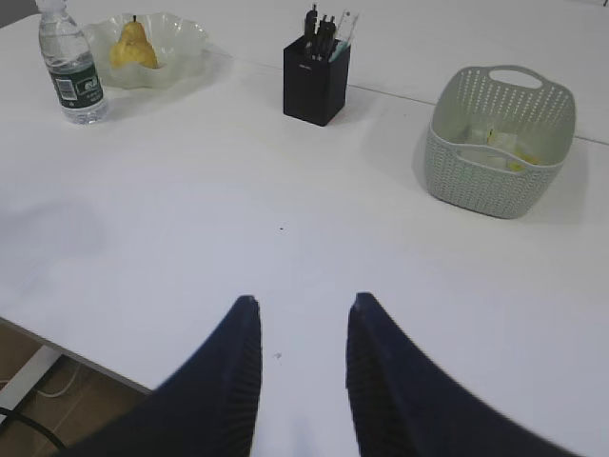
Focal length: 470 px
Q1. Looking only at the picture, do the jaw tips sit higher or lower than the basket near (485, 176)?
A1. lower

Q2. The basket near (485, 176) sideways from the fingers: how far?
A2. right 20.9 cm

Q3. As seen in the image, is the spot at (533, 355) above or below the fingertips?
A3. below

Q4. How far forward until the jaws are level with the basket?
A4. 37.8 cm

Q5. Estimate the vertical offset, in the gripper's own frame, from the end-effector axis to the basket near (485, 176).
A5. down 10.5 cm

